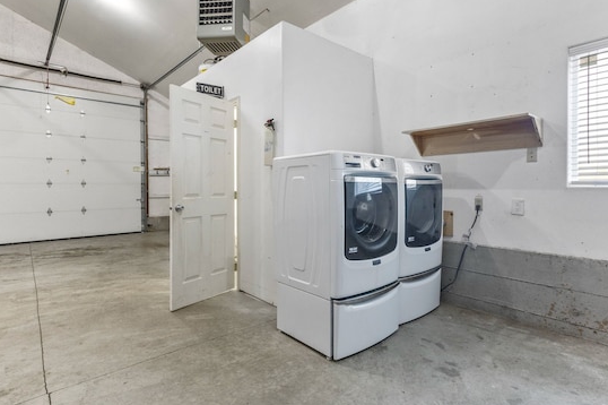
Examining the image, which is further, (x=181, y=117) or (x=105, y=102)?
(x=105, y=102)

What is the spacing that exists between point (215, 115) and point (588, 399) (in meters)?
3.53

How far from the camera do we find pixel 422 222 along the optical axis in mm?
2555

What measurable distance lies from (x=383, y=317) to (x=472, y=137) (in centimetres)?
178

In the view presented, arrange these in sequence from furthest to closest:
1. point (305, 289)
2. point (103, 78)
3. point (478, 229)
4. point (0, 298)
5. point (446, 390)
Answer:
point (103, 78) > point (0, 298) > point (478, 229) > point (305, 289) > point (446, 390)

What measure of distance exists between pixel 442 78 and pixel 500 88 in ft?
1.79

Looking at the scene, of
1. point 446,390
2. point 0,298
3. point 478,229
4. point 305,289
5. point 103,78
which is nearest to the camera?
point 446,390

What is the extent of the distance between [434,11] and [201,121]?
2569mm

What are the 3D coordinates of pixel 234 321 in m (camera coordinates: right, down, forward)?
(-0.57, 1.00, 2.64)

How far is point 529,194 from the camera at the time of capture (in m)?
2.37

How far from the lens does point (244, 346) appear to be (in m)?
2.23

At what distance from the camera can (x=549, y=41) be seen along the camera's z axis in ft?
7.23

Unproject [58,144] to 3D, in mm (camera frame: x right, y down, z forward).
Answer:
(-4891, -1180, 6348)

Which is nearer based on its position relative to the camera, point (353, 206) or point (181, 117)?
point (353, 206)

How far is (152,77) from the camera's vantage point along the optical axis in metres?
6.80

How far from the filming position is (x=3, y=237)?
5.91 meters

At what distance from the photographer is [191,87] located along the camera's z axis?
390 centimetres

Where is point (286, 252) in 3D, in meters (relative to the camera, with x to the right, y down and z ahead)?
(-0.12, 0.37, 2.31)

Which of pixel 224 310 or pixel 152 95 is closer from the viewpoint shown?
pixel 224 310

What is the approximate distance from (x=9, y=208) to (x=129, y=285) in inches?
166

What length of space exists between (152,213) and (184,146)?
17.4ft

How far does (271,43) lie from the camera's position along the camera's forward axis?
2.85 m

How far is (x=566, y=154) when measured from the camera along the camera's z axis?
2.17 meters
